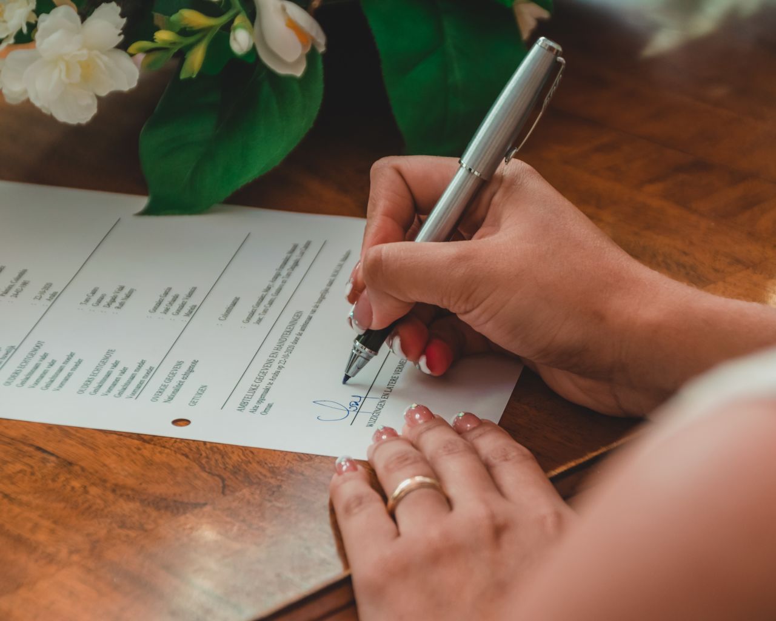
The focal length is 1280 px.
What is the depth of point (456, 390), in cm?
43.3
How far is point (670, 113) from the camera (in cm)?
57.0
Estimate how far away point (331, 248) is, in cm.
50.0
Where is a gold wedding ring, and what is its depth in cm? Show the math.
Location: (410, 488)
Opposite edges: (385, 505), (436, 480)
Apparent span = √((436 - 385)² + (505 - 480)²) = 57 px
Actual span ≈ 1.7 cm
Depth = focal length · actual span / apparent span = 1280 · 1.7 / 57 = 38.2 cm
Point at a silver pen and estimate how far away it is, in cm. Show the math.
Location: (479, 165)
Opposite edges: (342, 381), (556, 43)
Apparent span = √((556 - 342)² + (381 - 43)²) = 400 px
Actual span ≈ 13.5 cm
Depth = focal length · actual span / apparent span = 1280 · 13.5 / 400 = 43.2 cm
